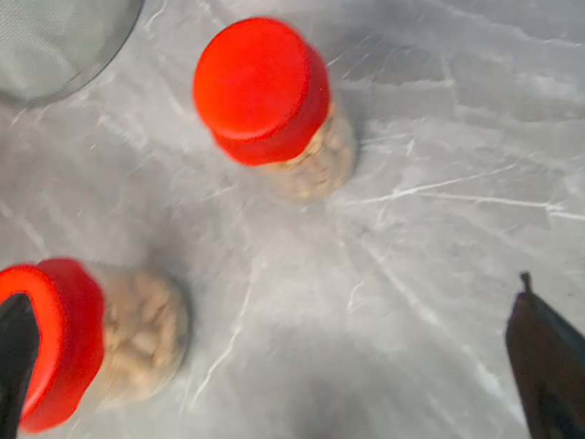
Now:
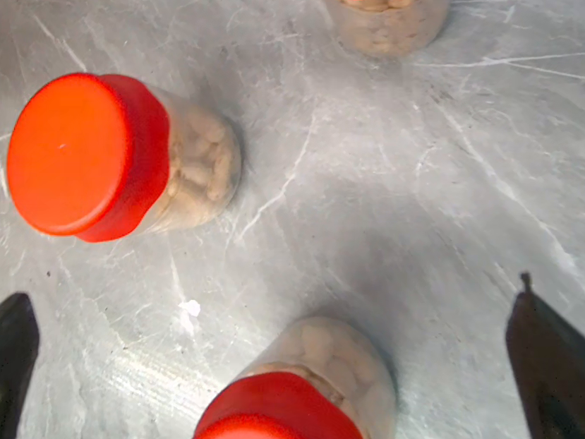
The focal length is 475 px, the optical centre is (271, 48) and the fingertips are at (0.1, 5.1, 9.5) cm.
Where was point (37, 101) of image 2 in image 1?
out of view
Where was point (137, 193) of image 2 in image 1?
[72, 378]
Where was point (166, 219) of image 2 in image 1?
[116, 394]
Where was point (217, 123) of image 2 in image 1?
[163, 285]
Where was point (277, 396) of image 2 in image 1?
out of view
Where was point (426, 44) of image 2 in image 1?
[342, 184]
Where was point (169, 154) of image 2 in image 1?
[104, 333]
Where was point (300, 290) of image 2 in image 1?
out of view
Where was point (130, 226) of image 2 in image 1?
[68, 411]
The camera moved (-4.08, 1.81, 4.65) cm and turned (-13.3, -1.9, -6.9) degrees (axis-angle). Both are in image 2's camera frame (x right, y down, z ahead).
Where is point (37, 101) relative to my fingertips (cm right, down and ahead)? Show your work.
In image 1: out of view, so can't triangulate
Depth: about 21.5 cm
Right of the camera: about -10.6 cm
Down from the camera: about 2.2 cm
Offset = (right, down, depth) - fingertips = (-10.6, 2.2, 21.5) - (0.1, 5.1, 9.5) = (-10.7, -2.9, 12.0) cm
Would the fingertips close on that exact spot? no
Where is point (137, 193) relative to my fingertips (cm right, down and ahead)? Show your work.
In image 1: (72, 378)
Lens distortion: small
Corrected for the turn = (72, 378) rotated by (13.3, 1.9, 6.9) degrees = (84, 211)
Disparity in x = 84 - 137 = -53 px
Pixels from centre = 84 - 271 = -187 px
Depth = (focal length * move right - pixels from centre * move ahead) / disparity = (475 * (-4.08) - (-187) * 4.65) / (-53) = (-1938 - (-869.55)) / (-53) = -1068.45 / (-53) = 20.2 cm
Right of the camera: about -5.7 cm
Down from the camera: about 5.7 cm
Offset = (right, down, depth) - fingertips = (-5.7, 5.7, 20.2) - (0.1, 5.1, 9.5) = (-5.8, 0.6, 10.7) cm
Would the fingertips close on that exact spot? no
